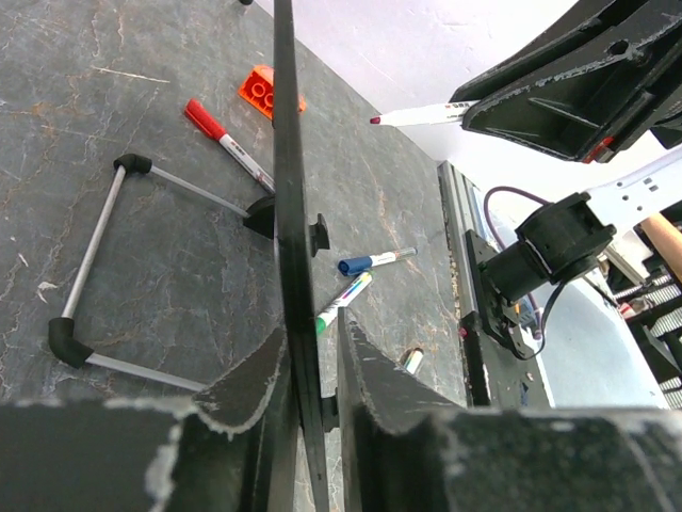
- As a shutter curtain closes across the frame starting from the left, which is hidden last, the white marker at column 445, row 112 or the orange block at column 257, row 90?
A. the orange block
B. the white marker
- B.
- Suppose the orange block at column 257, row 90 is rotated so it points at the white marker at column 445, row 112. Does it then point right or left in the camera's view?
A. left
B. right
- B.
